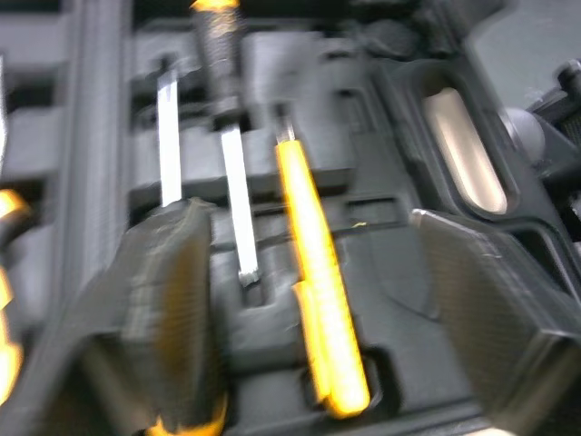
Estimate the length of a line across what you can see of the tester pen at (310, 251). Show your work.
Real size ≈ 11.3 cm
Edges: (284, 132), (347, 416)
Apparent size = √((347 - 284)² + (416 - 132)²) = 291 px
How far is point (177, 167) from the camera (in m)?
0.144
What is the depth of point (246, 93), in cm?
16.9
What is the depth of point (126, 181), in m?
0.139
